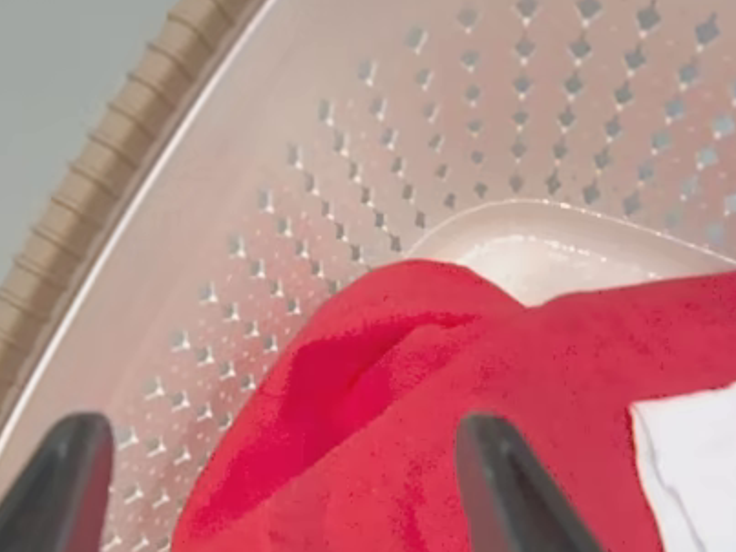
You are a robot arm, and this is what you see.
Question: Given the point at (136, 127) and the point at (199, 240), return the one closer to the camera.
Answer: the point at (136, 127)

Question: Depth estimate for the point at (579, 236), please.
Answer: 28.7 centimeters

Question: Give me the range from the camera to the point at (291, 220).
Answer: 24.0 centimeters

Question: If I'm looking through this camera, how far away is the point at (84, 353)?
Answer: 19.0 centimeters

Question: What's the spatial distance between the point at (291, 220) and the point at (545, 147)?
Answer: 7.8 centimeters

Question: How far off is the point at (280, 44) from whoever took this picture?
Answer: 19.9 centimeters

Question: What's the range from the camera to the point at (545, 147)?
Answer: 26.4 centimeters

